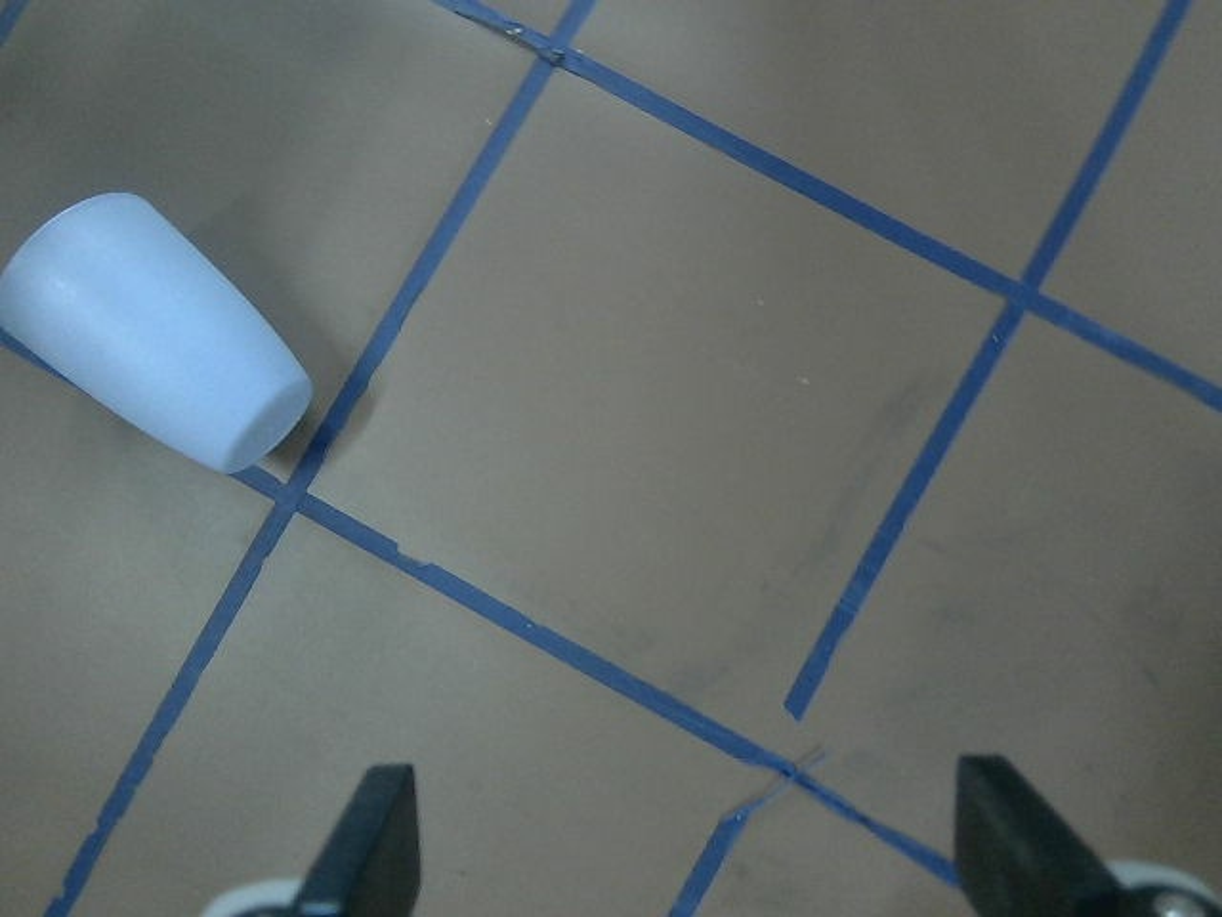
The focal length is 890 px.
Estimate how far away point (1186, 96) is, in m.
0.398
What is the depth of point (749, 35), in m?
0.408
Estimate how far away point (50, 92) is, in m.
0.421
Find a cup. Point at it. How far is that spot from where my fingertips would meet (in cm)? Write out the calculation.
Where the fingertips would meet: at (681, 780), depth ≈ 16.0 cm
Cup: at (107, 291), depth ≈ 33.8 cm
Ahead = object depth − fingertip depth = 33.8 − 16.0 = 17.8 cm
Right of the fingertips ≈ -20.6 cm
Down from the fingertips ≈ -12.3 cm
Straight-line distance = √(ahead² + right² + down²) = √(17.8² + (-20.6)² + (-12.3)²) = 29.9 cm
